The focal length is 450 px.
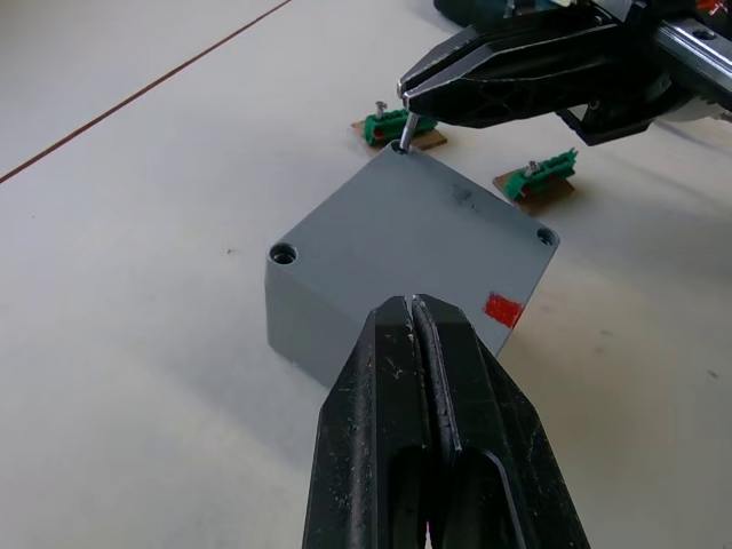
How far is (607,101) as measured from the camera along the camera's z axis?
0.15m

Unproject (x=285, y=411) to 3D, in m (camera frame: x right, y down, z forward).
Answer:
(-0.029, 0.049, 0.161)

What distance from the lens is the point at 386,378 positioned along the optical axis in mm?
66

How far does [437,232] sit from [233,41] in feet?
0.69

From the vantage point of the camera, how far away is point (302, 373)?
0.17 meters

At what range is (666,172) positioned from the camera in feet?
0.95

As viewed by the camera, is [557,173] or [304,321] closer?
[304,321]

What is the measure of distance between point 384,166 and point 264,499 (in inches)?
4.66

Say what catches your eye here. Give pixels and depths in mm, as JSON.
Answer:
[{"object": "lid", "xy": [413, 230], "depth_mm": 148}, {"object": "small screw", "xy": [407, 130], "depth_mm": 163}]

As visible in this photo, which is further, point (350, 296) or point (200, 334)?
point (200, 334)

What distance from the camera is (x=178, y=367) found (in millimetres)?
162

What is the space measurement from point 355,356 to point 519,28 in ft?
0.42

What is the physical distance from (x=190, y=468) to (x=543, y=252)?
13.7cm

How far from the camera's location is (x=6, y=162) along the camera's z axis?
194 millimetres

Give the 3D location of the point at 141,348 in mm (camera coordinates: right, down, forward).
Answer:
(-82, 27, 162)

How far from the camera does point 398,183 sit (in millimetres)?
157

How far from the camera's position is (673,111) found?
0.16 metres

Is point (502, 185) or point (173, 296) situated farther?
point (502, 185)
